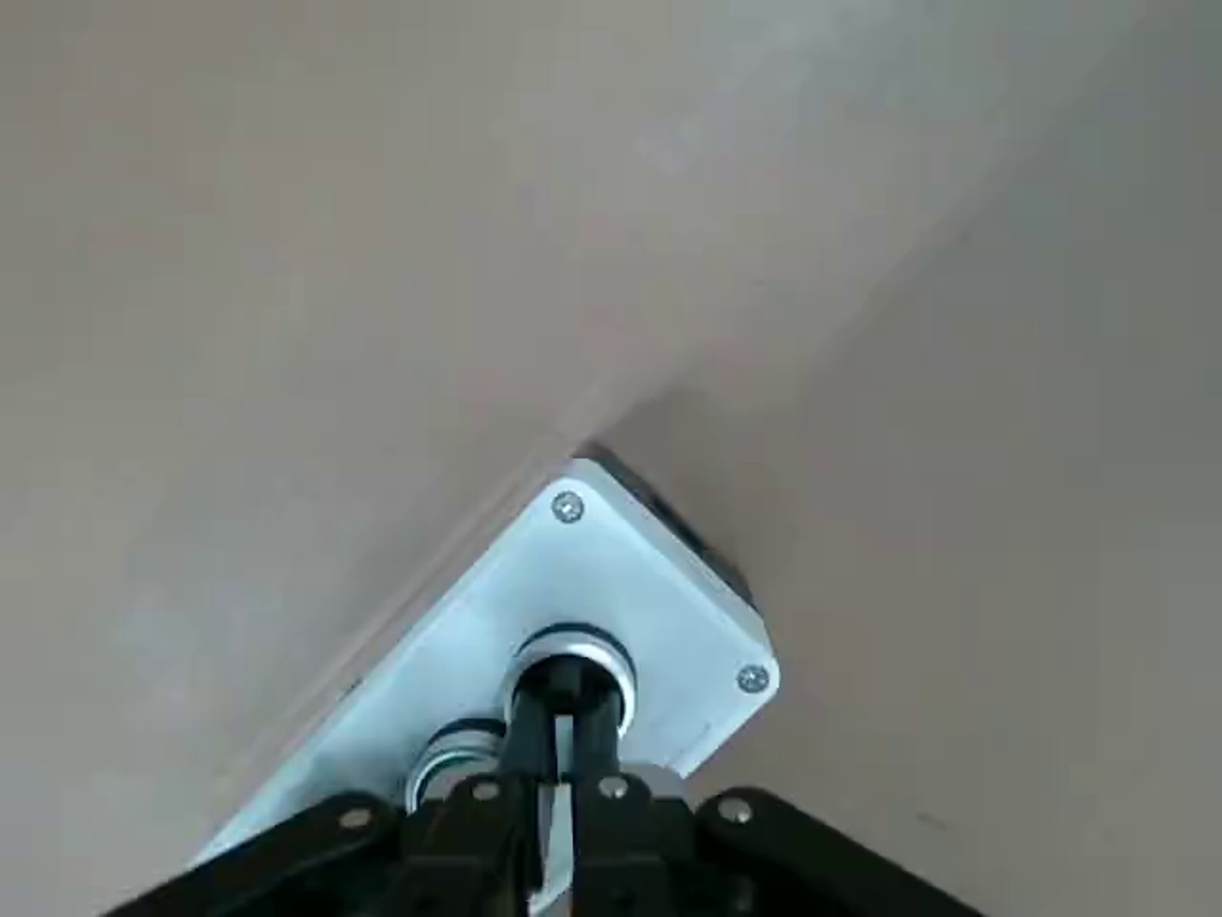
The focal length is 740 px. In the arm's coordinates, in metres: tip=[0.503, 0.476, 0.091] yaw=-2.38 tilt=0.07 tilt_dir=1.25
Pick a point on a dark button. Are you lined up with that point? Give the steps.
Dark button: at (568, 660)
Going straight down, the gripper lands at: (602, 598)
Gap right in the picture: about -0.002 m
Gap up in the picture: about 0.011 m, after correcting for the viewing angle (in raw pixels, the point is below the landing spot)
Picture right, in the arm's axes = (cos(yaw), sin(yaw)) = (cos(-2.38), sin(-2.38)) = (-0.724, -0.690)
Picture up, in the arm's axes = (-sin(yaw), cos(yaw)) = (0.690, -0.724)
Move = gap right * picture right + gap up * picture up = -0.002 * (-0.724, -0.690) + 0.011 * (0.690, -0.724) = (0.009, -0.007) m
Target = tip + move = (0.503, 0.476) + (0.009, -0.007) = (0.512, 0.469) m
Length of the move = sqrt(0.009^2 + (-0.007)^2) = 0.011 m
Lined up (within 0.02 m)? 0.011 < 0.02, so yes
